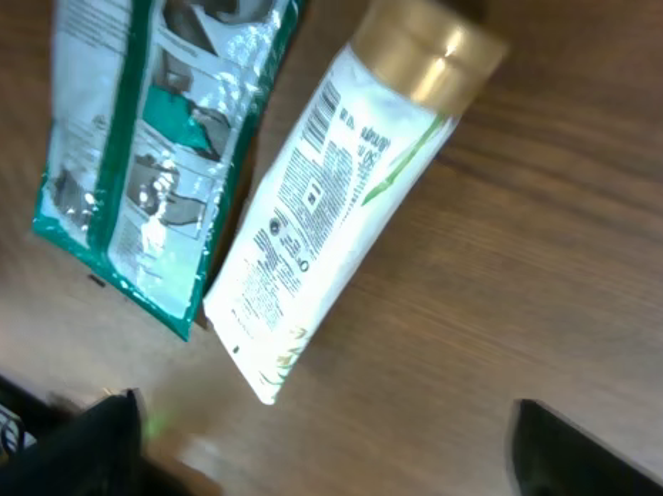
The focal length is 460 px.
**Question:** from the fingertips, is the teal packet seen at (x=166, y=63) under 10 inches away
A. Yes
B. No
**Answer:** A

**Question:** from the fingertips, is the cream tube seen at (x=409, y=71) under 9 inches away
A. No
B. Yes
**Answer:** B

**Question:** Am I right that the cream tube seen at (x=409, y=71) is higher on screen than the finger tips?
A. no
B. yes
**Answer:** B

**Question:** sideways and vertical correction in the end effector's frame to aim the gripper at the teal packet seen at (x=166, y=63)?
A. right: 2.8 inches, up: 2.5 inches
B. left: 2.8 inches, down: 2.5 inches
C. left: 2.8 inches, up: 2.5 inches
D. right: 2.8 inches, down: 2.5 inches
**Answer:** C

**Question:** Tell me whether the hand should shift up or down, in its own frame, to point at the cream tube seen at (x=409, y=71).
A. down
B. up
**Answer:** B

